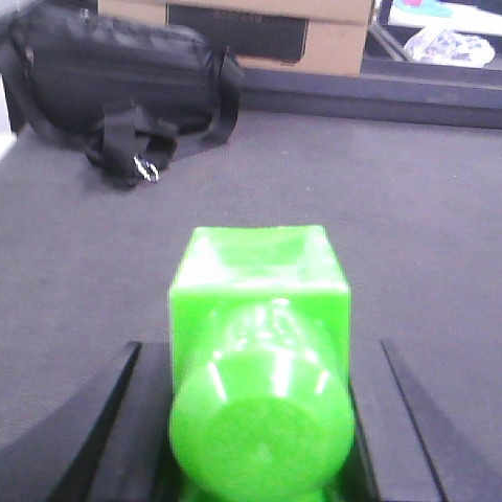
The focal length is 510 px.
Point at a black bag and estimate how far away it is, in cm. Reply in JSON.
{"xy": [113, 88], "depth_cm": 74.2}
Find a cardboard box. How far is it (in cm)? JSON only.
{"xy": [295, 36], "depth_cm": 88.4}
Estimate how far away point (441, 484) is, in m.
0.068
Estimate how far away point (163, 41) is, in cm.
75.2
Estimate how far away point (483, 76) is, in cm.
115.7
